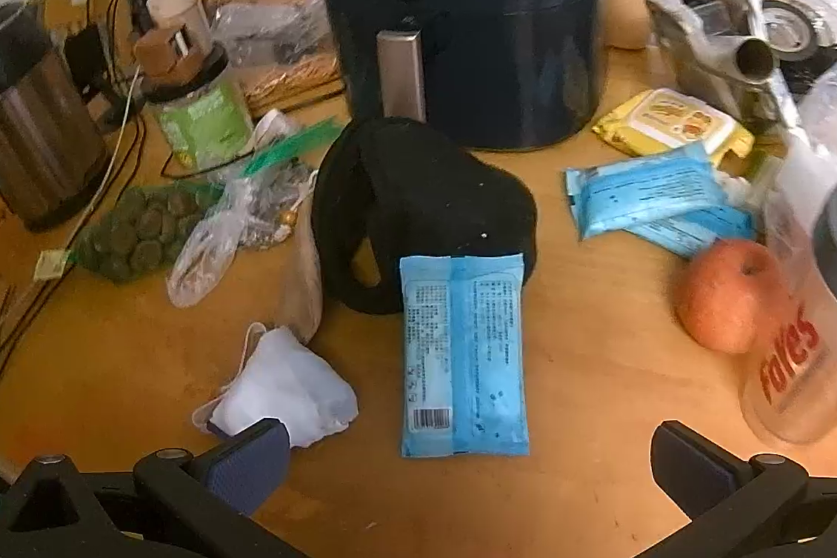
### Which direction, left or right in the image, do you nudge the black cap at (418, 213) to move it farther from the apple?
left

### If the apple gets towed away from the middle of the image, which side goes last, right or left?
left

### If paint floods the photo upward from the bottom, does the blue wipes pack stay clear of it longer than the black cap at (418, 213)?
no

